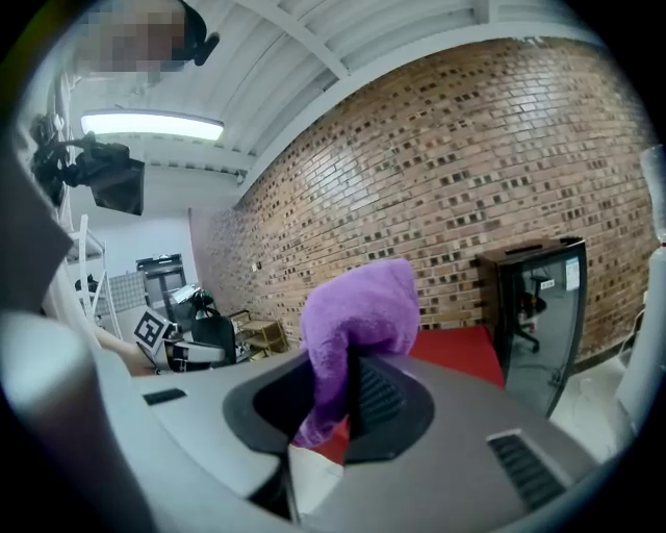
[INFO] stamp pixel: Not in the image
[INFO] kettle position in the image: Not in this picture
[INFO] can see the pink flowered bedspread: No
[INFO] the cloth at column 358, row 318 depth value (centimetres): 9
